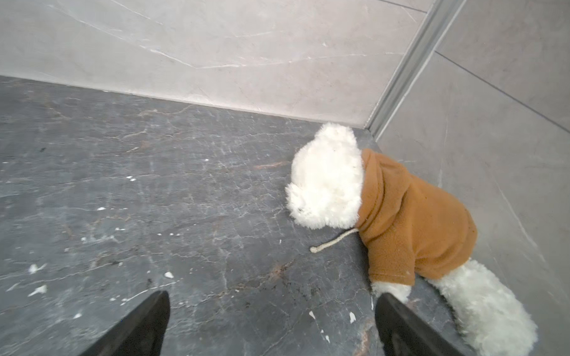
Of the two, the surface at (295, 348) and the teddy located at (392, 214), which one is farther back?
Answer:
teddy located at (392, 214)
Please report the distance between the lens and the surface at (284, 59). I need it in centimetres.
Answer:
44.7
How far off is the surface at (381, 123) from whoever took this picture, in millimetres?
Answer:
560
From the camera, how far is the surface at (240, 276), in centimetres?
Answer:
24.0
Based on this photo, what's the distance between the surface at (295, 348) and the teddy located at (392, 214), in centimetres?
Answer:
17.0
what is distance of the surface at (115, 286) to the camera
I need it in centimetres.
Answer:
20.3
